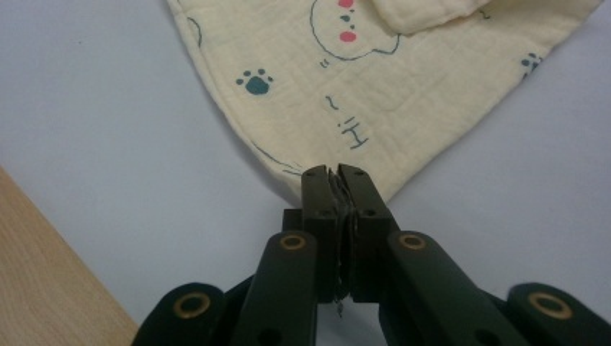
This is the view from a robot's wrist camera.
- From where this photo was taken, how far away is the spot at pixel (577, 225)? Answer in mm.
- ~129 millimeters.
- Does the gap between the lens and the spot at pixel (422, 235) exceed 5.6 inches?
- No.
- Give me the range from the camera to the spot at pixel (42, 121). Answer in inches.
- ~6.2 inches.
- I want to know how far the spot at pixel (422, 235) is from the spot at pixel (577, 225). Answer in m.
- ~0.102 meters.
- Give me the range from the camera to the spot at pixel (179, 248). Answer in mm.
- ~133 millimeters.
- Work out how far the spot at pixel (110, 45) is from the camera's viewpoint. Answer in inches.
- ~6.9 inches.
